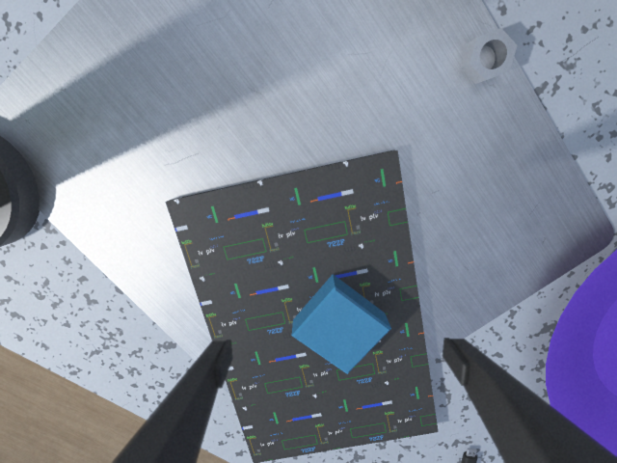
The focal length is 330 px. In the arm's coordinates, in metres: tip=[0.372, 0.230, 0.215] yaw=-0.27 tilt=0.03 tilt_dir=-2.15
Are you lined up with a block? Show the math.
Block: at (340, 324)
Where the gripper would land: (322, 239)
Offset right in the image ≈ 0.011 m
Offset up in the image ≈ -0.054 m
Image right, in the arm's axes = (cos(yaw), sin(yaw)) = (cos(-0.27), sin(-0.27)) = (0.964, -0.267)
Image up, in the arm's axes = (-sin(yaw), cos(yaw)) = (0.267, 0.964)
Move = offset right * image right + offset up * image up = 0.011 * (0.964, -0.267) + (-0.054) * (0.267, 0.964) = (-0.004, -0.055) m
Goal = tip + move = (0.372, 0.230) + (-0.004, -0.055) = (0.368, 0.175) m
Distance to move = sqrt((-0.004)^2 + (-0.055)^2) = 0.055 m
Lined up (within 0.02 m)? 0.055 >= 0.02, so no
